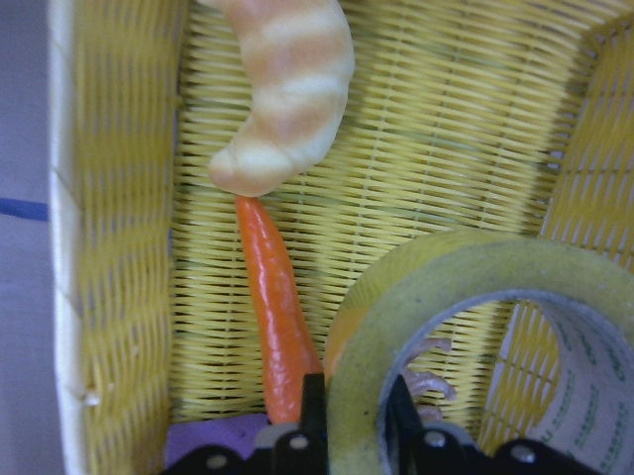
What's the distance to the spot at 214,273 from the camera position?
approximately 26.2 centimetres

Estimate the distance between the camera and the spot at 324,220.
approximately 26.1 centimetres

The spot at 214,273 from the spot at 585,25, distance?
approximately 24.3 centimetres

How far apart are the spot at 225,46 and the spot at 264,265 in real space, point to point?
approximately 11.2 centimetres

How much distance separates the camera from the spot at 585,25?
approximately 24.2 centimetres

